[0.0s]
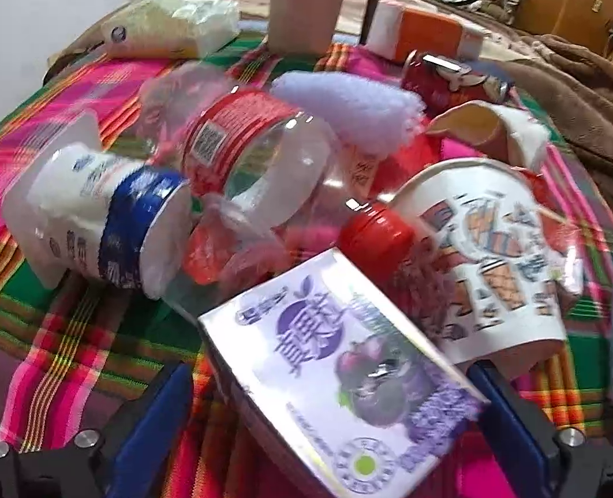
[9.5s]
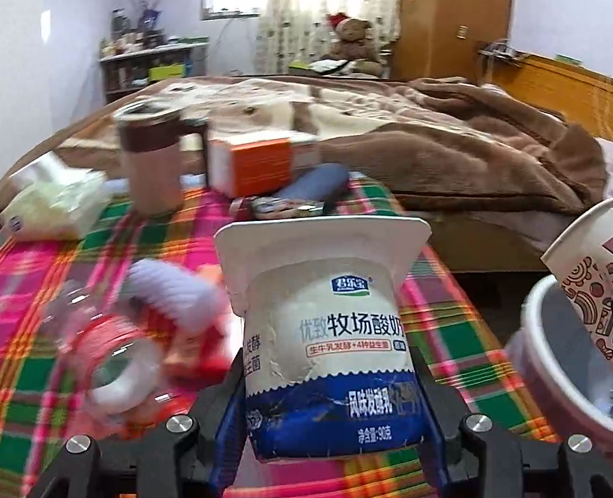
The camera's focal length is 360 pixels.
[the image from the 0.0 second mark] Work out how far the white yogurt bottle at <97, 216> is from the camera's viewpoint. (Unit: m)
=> 0.107
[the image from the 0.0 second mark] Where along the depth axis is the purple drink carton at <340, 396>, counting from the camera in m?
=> 0.083
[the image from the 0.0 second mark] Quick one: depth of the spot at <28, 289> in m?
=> 0.130
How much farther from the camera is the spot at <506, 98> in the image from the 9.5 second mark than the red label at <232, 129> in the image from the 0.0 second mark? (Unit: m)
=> 0.984
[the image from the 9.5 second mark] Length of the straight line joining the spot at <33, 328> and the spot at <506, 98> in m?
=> 1.475
